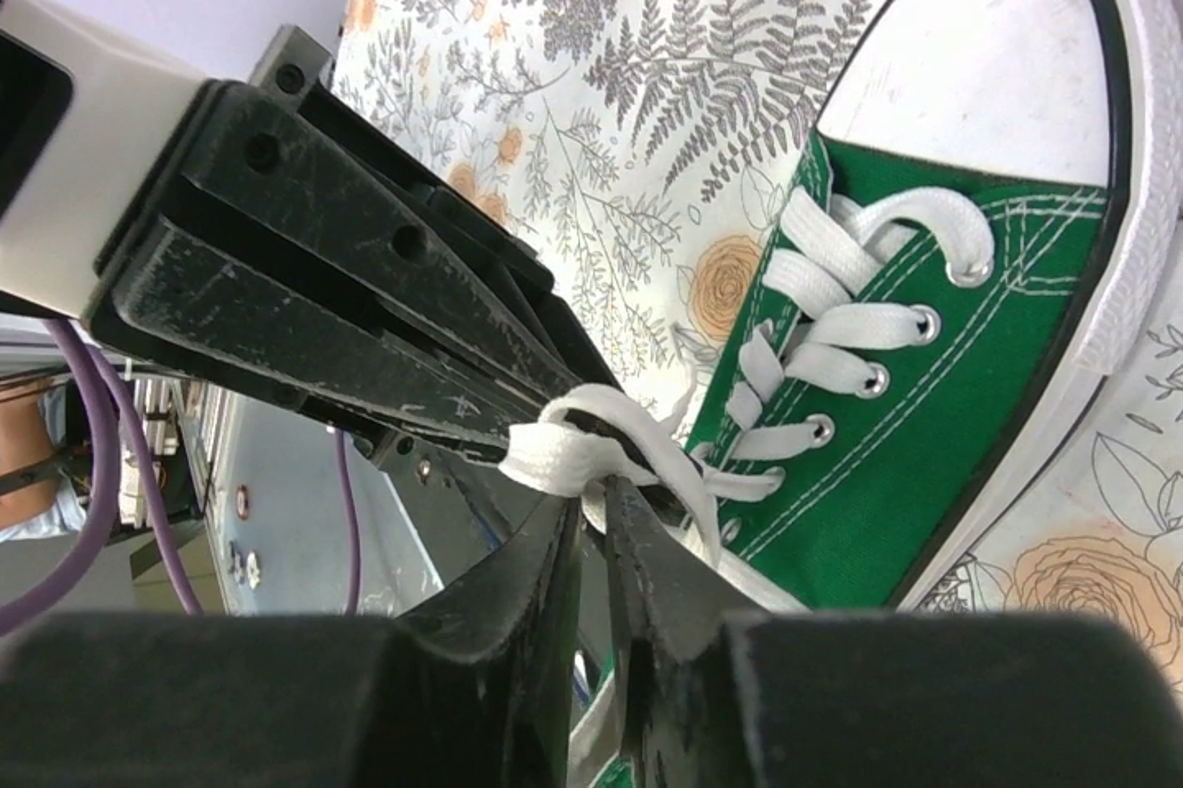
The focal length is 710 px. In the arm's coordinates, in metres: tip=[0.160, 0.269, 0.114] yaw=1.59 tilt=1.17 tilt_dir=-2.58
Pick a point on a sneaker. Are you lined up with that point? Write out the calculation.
Sneaker: pixel (955, 288)
Spot straight below the gripper: (593, 489)
Gap right in the image ≈ 0.044 m
Gap up in the image ≈ 0.044 m
Image right, in the arm's axes = (cos(yaw), sin(yaw)) = (cos(1.59), sin(1.59)) = (-0.019, 1.000)
Image up, in the arm's axes = (-sin(yaw), cos(yaw)) = (-1.000, -0.019)
Move = gap right * image right + gap up * image up = 0.044 * (-0.019, 1.000) + 0.044 * (-1.000, -0.019) = (-0.045, 0.043) m
Target = tip + move = (0.160, 0.269) + (-0.045, 0.043) = (0.115, 0.312) m
Distance to move = sqrt((-0.045)^2 + 0.043^2) = 0.062 m
Lined up (within 0.02 m)? 0.062 >= 0.02, so no
